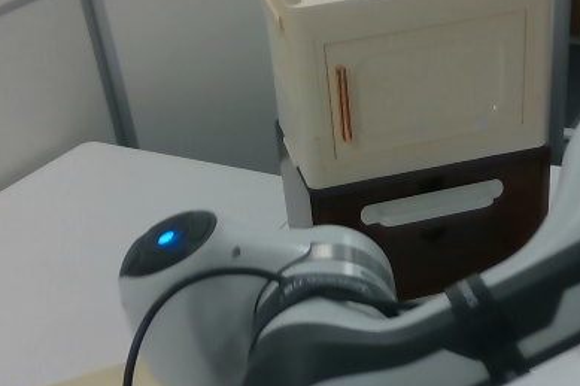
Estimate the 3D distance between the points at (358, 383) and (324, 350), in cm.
2.6
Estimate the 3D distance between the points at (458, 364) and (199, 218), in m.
0.20
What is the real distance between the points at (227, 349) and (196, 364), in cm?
2.2
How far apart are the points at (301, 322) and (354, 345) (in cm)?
3.8
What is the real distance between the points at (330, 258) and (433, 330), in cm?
10.7
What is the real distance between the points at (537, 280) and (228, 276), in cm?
19.5
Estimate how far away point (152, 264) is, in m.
0.56
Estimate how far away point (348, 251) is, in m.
0.59
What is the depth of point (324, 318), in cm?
52.4
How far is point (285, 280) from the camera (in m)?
0.57
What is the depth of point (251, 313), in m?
0.59
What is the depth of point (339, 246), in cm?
59.2
